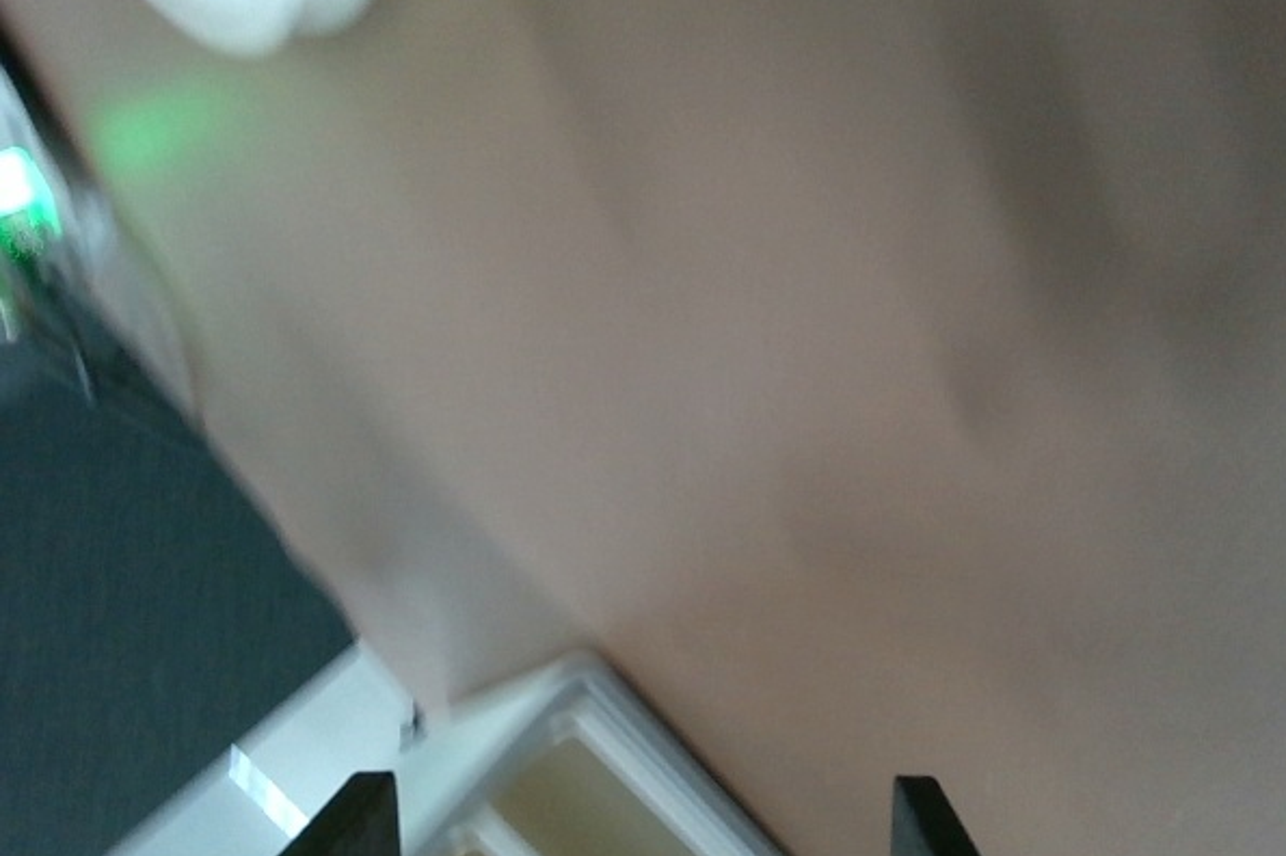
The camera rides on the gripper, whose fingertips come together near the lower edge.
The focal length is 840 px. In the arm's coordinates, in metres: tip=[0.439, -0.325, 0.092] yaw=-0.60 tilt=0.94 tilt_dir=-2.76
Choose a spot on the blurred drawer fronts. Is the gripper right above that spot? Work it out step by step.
Blurred drawer fronts: pixel (608, 809)
Spot straight below the gripper: (886, 515)
Error right in the image: about -0.091 m
Error up in the image: about -0.235 m
Image right, in the arm's axes = (cos(yaw), sin(yaw)) = (cos(-0.60), sin(-0.60)) = (0.825, -0.565)
Image up, in the arm's axes = (-sin(yaw), cos(yaw)) = (0.565, 0.825)
Move = error right * image right + error up * image up = -0.091 * (0.825, -0.565) + (-0.235) * (0.565, 0.825) = (-0.208, -0.142) m
New position = tip + move = (0.439, -0.325) + (-0.208, -0.142) = (0.231, -0.467) m
Distance to move = sqrt((-0.208)^2 + (-0.142)^2) = 0.252 m
Lined up (within 0.02 m)? 0.252 >= 0.02, so no
